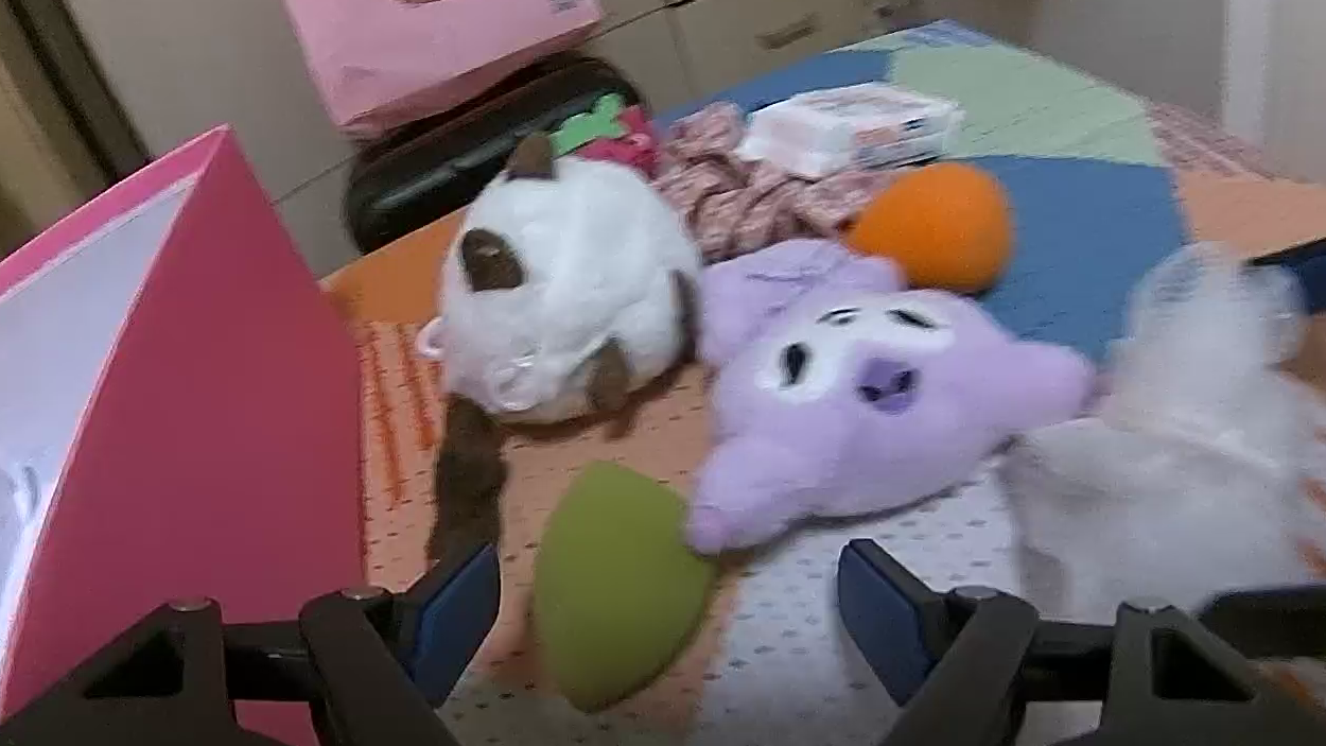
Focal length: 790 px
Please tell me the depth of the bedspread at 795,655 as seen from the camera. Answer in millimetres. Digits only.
166
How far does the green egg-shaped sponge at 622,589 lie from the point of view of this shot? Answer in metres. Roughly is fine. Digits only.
0.16
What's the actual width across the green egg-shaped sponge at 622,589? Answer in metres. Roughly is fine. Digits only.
0.04
